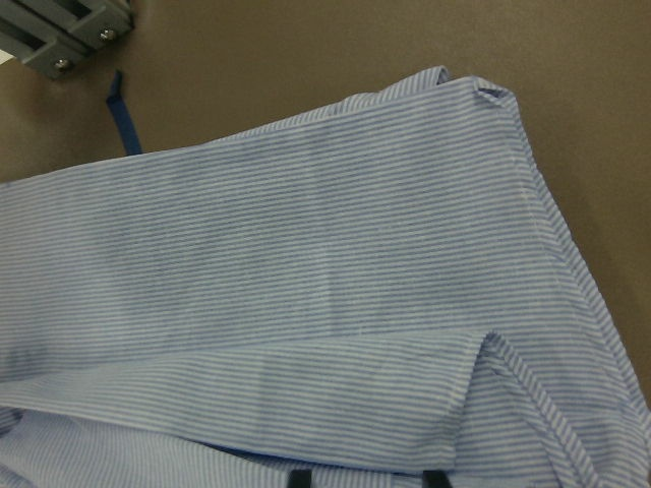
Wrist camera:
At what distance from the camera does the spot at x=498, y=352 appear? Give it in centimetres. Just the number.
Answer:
19.3
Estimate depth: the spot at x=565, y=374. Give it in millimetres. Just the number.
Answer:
185
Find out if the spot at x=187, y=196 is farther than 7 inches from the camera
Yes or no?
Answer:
Yes
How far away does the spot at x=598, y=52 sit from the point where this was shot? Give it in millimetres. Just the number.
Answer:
198
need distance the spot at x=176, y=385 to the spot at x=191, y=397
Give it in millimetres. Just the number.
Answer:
10
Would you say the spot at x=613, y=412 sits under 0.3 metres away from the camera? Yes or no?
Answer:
Yes
